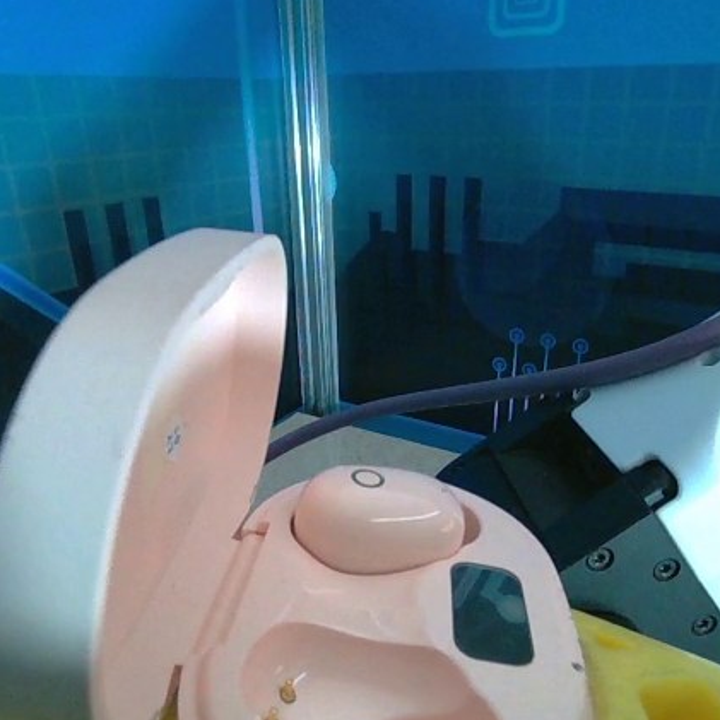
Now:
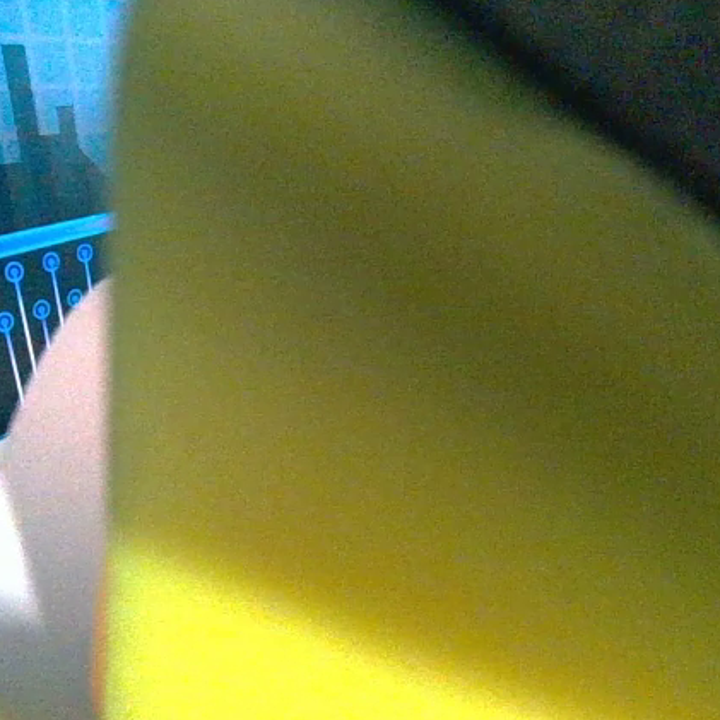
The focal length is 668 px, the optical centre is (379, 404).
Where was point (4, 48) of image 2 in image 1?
[143, 202]
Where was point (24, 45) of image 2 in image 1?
[158, 196]
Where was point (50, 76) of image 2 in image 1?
[175, 215]
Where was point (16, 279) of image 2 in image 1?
hidden
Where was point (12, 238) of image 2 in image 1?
hidden
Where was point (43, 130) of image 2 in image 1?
hidden
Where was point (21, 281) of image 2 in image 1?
hidden
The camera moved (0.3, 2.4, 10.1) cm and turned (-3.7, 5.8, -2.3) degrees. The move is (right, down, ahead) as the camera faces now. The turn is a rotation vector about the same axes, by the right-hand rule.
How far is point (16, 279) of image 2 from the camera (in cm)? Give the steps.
In image 1: hidden, so can't triangulate
Depth by eye: about 55.7 cm
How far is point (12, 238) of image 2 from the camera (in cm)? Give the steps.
In image 1: hidden, so can't triangulate
Depth by eye: about 54.5 cm
